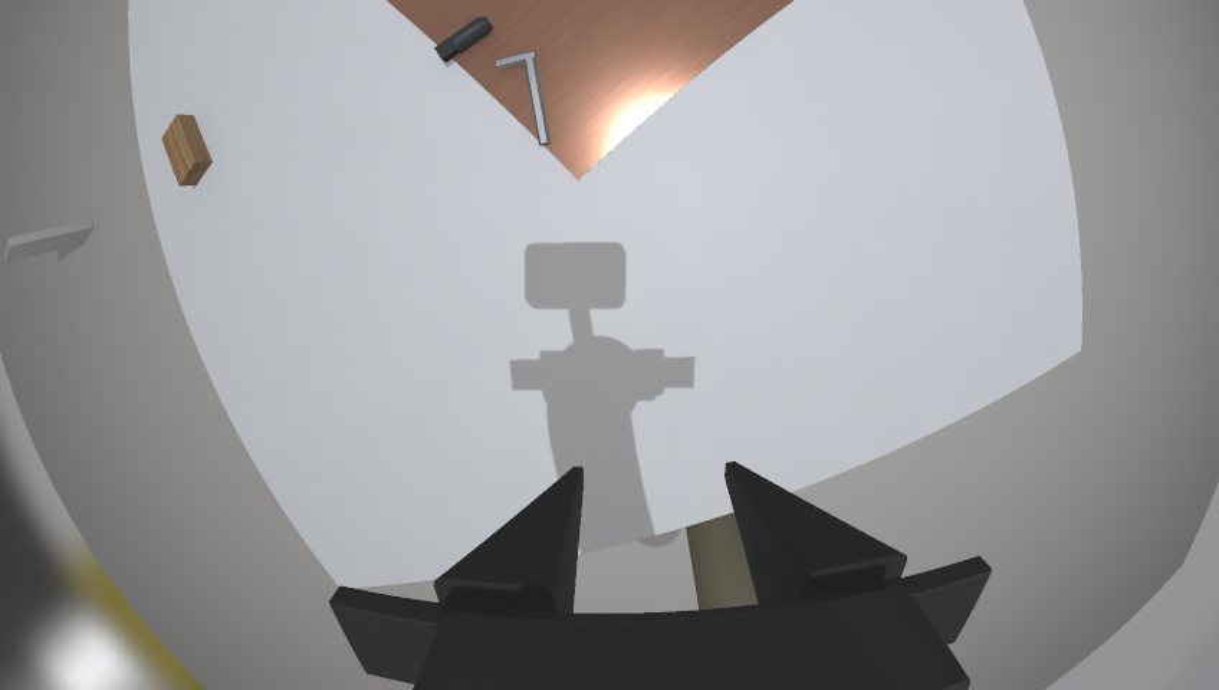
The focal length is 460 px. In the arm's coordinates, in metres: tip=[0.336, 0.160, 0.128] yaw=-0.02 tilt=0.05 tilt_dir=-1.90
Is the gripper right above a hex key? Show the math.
Hex key: pixel (534, 91)
Spot straight below the gripper: (637, 309)
Gap right in the image ≈ -0.071 m
Gap up in the image ≈ 0.167 m
Image right, in the arm's axes = (cos(yaw), sin(yaw)) = (cos(-0.02), sin(-0.02)) = (1.000, -0.020)
Image up, in the arm's axes = (-sin(yaw), cos(yaw)) = (0.020, 1.000)
Move = gap right * image right + gap up * image up = -0.071 * (1.000, -0.020) + 0.167 * (0.020, 1.000) = (-0.068, 0.168) m
Goal = tip + move = (0.336, 0.160) + (-0.068, 0.168) = (0.268, 0.328) m
Distance to move = sqrt((-0.068)^2 + 0.168^2) = 0.181 m
Lined up (within 0.02 m)? 0.181 >= 0.02, so no
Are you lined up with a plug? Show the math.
Plug: pixel (465, 38)
Spot straight below the gripper: (637, 309)
Gap right in the image ≈ -0.120 m
Gap up in the image ≈ 0.213 m
Image right, in the arm's axes = (cos(yaw), sin(yaw)) = (cos(-0.02), sin(-0.02)) = (1.000, -0.020)
Image up, in the arm's axes = (-sin(yaw), cos(yaw)) = (0.020, 1.000)
Move = gap right * image right + gap up * image up = -0.120 * (1.000, -0.020) + 0.213 * (0.020, 1.000) = (-0.116, 0.215) m
Goal = tip + move = (0.336, 0.160) + (-0.116, 0.215) = (0.220, 0.375) m
Distance to move = sqrt((-0.116)^2 + 0.215^2) = 0.244 m
Lined up (within 0.02 m)? 0.244 >= 0.02, so no
